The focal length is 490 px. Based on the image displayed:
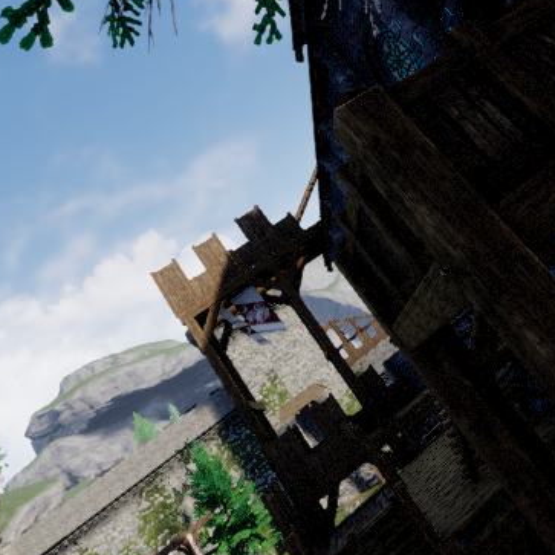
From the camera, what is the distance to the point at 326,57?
387 inches

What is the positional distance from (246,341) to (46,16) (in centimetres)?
5305

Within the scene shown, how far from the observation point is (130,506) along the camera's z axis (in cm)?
5499

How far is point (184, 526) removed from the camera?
176 feet

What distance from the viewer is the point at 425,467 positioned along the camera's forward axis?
1424cm

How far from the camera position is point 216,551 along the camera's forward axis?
114ft

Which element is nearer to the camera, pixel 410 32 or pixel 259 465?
pixel 410 32

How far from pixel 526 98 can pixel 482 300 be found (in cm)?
133

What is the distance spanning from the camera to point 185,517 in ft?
176

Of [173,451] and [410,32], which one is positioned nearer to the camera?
[410,32]

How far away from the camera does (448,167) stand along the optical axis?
2.62 metres

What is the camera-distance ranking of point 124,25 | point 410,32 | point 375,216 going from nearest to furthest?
point 124,25 < point 375,216 < point 410,32

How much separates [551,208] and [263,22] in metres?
1.95

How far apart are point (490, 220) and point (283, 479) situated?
17.5 m

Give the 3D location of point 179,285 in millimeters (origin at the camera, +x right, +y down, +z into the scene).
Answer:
(-3739, 110, 20814)

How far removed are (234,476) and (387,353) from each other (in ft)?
64.4

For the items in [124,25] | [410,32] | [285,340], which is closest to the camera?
[124,25]

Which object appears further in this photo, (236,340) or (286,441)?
(236,340)

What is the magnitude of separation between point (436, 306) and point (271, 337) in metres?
51.2

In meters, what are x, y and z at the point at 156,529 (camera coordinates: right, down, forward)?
(-10.91, 23.67, 54.18)

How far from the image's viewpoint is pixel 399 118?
273cm

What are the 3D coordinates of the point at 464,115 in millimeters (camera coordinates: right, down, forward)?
(1186, -1031, 2848)

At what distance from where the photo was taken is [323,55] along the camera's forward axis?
9.84 metres
